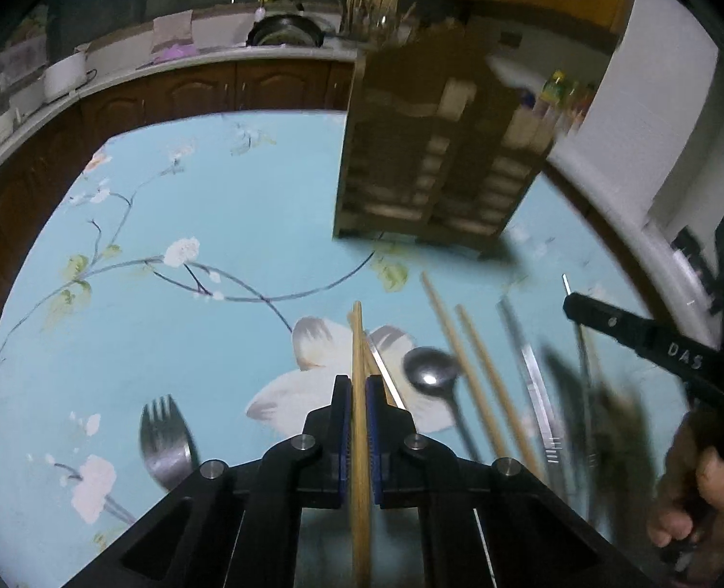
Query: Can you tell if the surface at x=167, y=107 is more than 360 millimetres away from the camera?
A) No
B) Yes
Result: B) Yes
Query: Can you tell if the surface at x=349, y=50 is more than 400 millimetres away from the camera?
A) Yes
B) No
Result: A) Yes
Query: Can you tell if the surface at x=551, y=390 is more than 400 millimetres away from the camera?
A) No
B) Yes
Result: A) No
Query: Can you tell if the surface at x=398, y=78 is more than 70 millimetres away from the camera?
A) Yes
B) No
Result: A) Yes
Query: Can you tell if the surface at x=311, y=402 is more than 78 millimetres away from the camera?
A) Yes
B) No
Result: A) Yes
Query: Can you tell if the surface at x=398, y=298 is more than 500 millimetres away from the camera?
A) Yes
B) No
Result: B) No
